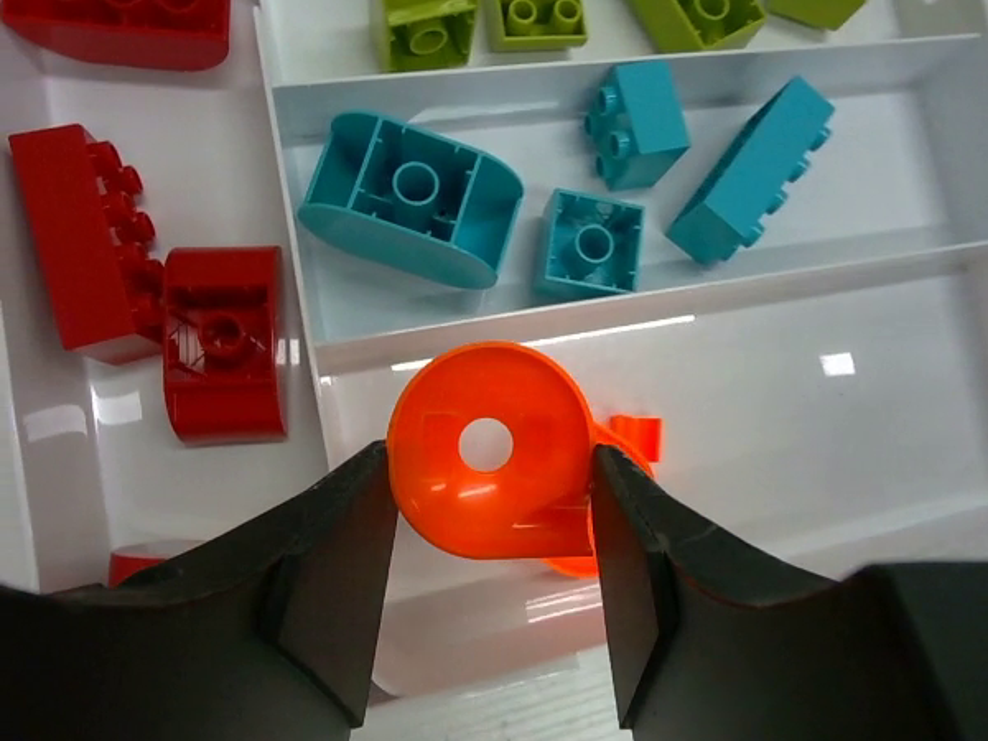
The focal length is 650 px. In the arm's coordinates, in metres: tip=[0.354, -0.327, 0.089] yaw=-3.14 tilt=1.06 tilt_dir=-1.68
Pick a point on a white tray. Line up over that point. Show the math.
White tray: at (901, 259)
Going straight down, the gripper lands at: (503, 459)
Gap right in the picture ≈ 0.151 m
Gap up in the picture ≈ 0.074 m
Picture right, in the arm's axes = (cos(yaw), sin(yaw)) = (cos(-3.14), sin(-3.14)) = (-1.000, -0.002)
Picture up, in the arm's axes = (-sin(yaw), cos(yaw)) = (0.002, -1.000)
Move = gap right * picture right + gap up * picture up = 0.151 * (-1.000, -0.002) + 0.074 * (0.002, -1.000) = (-0.151, -0.074) m
Target = tip + move = (0.354, -0.327) + (-0.151, -0.074) = (0.203, -0.401) m
Length of the move = sqrt((-0.151)^2 + (-0.074)^2) = 0.168 m
Lined up before moving (within 0.02 m)? 0.168 >= 0.02, so no
